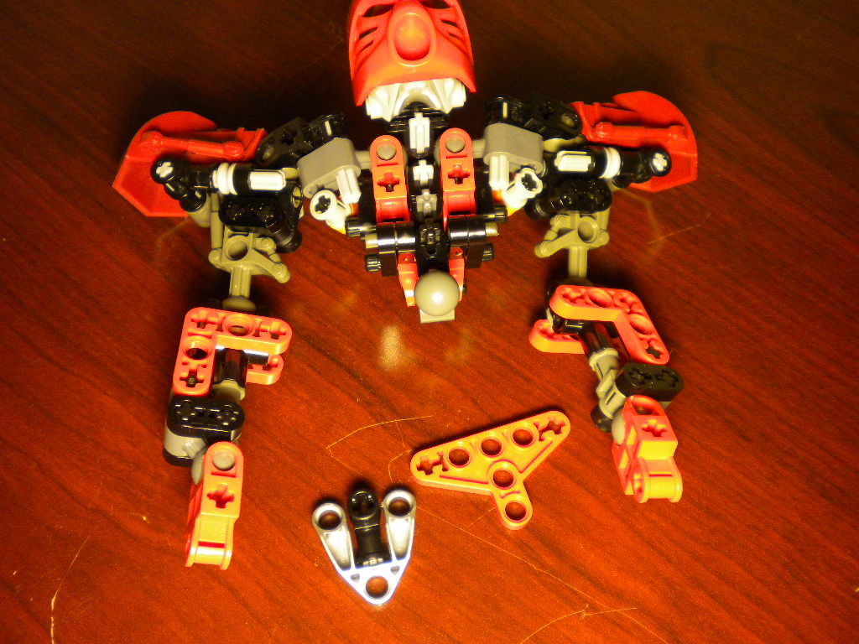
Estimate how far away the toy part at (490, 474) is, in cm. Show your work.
Edge pixels: (413, 455), (532, 514)
Physical span: about 3.1 cm
Span in pixels = sqrt((532 - 413)^2 + (514 - 455)^2) = 133 px
Focal length: about 870 px
Depth = focal length * physical span / span in pixels = 870 * 3.1 / 133 = 20.3 cm
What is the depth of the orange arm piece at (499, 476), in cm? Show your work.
Edge pixels: (410, 459), (531, 517)
Physical span: about 3.1 cm
Span in pixels = sqrt((531 - 410)^2 + (517 - 459)^2) = 134 px
Depth = focal length * physical span / span in pixels = 870 * 3.1 / 134 = 20.1 cm
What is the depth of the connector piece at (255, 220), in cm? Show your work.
Edge pixels: (220, 203), (301, 241)
Physical span: about 2.2 cm
Span in pixels = sqrt((301 - 220)^2 + (241 - 203)^2) = 89 px
Depth = focal length * physical span / span in pixels = 870 * 2.2 / 89 = 21.5 cm
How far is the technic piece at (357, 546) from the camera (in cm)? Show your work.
Edge pixels: (368, 488), (368, 603)
Physical span: about 2.5 cm
Span in pixels = 603 - 488 = 115 px
Depth = focal length * physical span / span in pixels = 870 * 2.5 / 115 = 18.9 cm
